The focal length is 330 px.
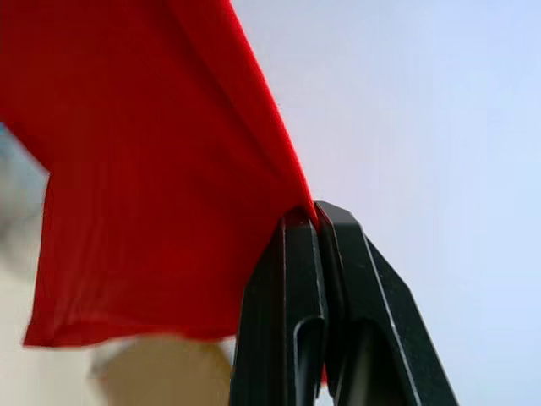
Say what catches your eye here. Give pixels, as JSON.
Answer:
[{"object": "t-shirt", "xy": [144, 160]}]

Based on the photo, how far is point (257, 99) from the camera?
7.6 cm

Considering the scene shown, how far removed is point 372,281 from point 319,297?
1.1 centimetres

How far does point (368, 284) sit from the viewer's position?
2.49 inches

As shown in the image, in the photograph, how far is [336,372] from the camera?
62mm

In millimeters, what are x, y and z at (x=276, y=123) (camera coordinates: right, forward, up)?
(1, 77, 18)

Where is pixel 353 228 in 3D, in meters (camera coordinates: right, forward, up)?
(0.018, 0.073, -0.006)

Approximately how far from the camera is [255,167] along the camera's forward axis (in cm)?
8.7

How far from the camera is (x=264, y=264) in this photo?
0.217 ft

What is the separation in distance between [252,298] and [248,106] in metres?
0.044

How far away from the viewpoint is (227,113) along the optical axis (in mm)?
86

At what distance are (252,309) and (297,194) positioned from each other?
0.105ft

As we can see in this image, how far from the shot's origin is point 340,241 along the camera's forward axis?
7.0cm

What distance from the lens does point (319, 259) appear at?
0.069m
